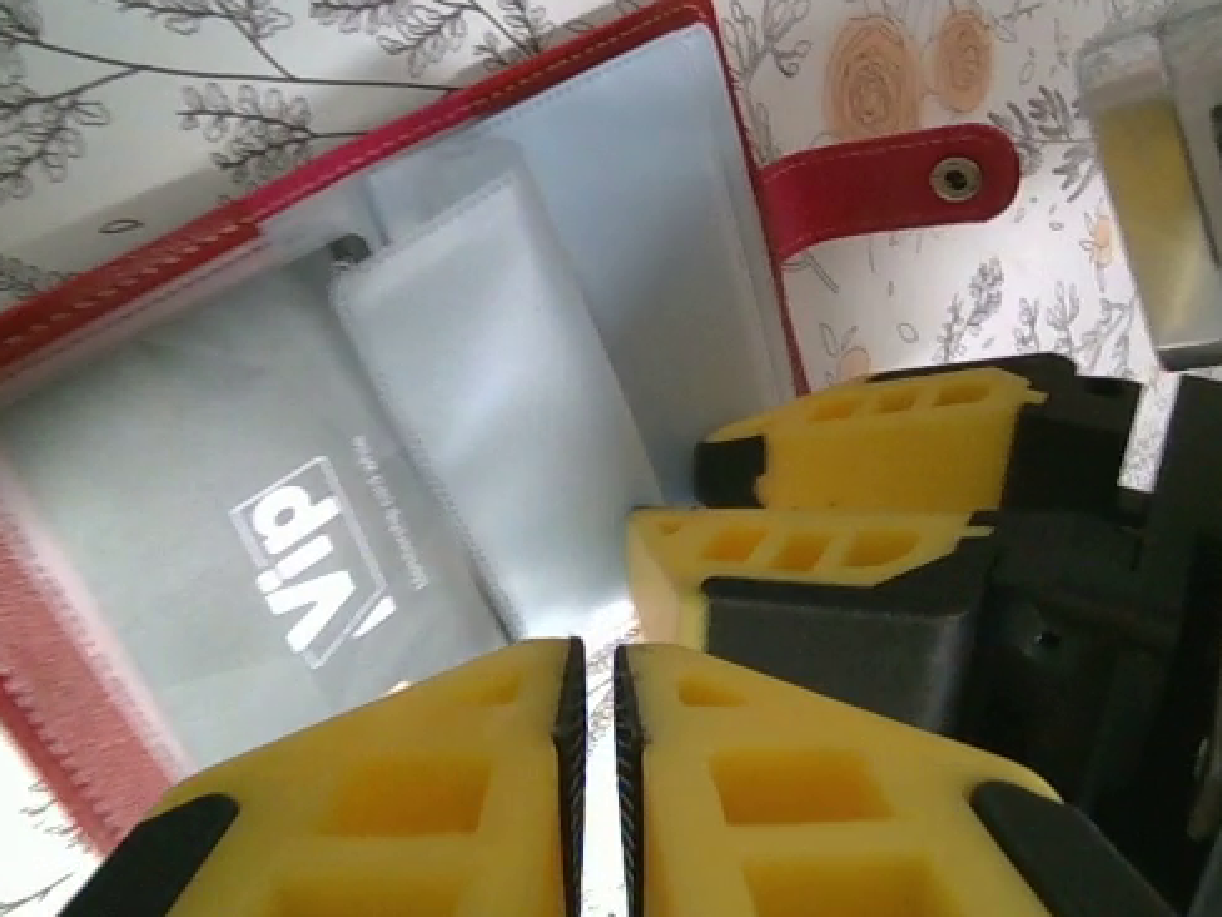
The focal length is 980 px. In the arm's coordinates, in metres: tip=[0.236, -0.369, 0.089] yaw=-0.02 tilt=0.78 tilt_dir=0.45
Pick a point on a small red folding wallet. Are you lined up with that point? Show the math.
Small red folding wallet: pixel (319, 449)
Where the gripper would land if it went straight down: (309, 523)
Gap right in the image ≈ 0.002 m
Gap up in the image ≈ 0.010 m
Image right, in the arm's axes = (cos(yaw), sin(yaw)) = (cos(-0.02), sin(-0.02)) = (1.000, -0.020)
Image up, in the arm's axes = (-sin(yaw), cos(yaw)) = (0.020, 1.000)
Move = gap right * image right + gap up * image up = 0.002 * (1.000, -0.020) + 0.010 * (0.020, 1.000) = (0.002, 0.010) m
Target = tip + move = (0.236, -0.369) + (0.002, 0.010) = (0.238, -0.359) m
Distance to move = sqrt(0.002^2 + 0.010^2) = 0.010 m
Lined up (within 0.02 m)? 0.010 < 0.02, so yes
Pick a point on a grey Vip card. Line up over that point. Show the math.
Grey Vip card: pixel (214, 474)
Where the gripper would land if it went straight down: (309, 523)
Gap right in the image ≈ -0.013 m
Gap up in the image ≈ 0.010 m
Image right, in the arm's axes = (cos(yaw), sin(yaw)) = (cos(-0.02), sin(-0.02)) = (1.000, -0.020)
Image up, in the arm's axes = (-sin(yaw), cos(yaw)) = (0.020, 1.000)
Move = gap right * image right + gap up * image up = -0.013 * (1.000, -0.020) + 0.010 * (0.020, 1.000) = (-0.013, 0.010) m
Target = tip + move = (0.236, -0.369) + (-0.013, 0.010) = (0.223, -0.359) m
Distance to move = sqrt((-0.013)^2 + 0.010^2) = 0.016 m
Lined up before the move (within 0.02 m)? 0.016 < 0.02, so yes
